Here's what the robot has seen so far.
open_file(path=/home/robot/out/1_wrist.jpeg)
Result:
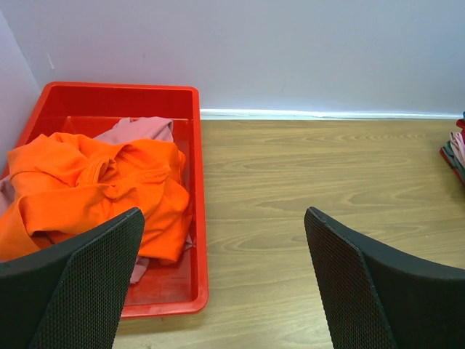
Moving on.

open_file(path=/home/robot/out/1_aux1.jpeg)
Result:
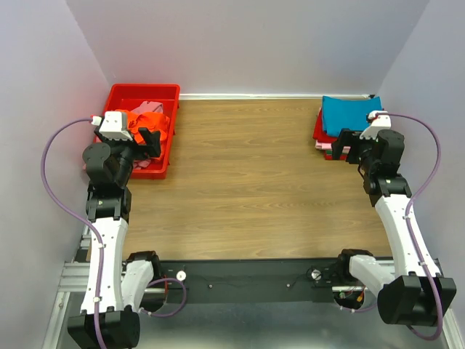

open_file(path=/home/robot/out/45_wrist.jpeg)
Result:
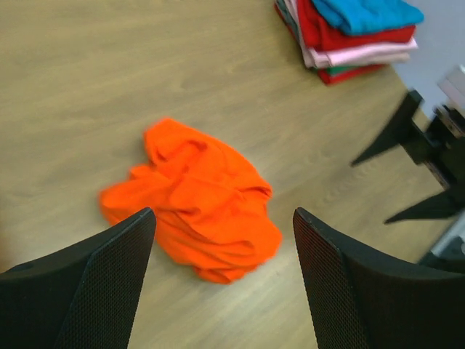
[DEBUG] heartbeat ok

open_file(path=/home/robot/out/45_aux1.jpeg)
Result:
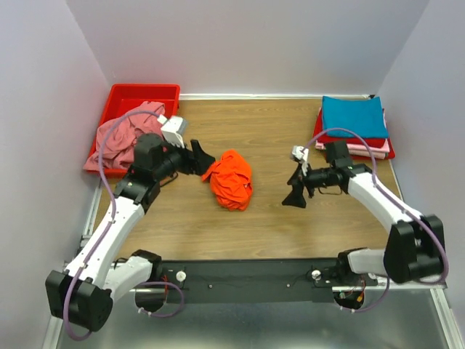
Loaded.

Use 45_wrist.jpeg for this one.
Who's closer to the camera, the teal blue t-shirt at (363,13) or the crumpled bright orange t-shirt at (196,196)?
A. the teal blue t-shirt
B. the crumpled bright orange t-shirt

B.

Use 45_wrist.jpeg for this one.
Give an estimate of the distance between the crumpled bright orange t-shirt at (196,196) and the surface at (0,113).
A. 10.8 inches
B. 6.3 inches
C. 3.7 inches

A.

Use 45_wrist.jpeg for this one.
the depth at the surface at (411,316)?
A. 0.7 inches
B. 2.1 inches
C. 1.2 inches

B.

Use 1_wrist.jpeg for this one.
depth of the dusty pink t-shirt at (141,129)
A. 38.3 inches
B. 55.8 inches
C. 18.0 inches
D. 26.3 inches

C.

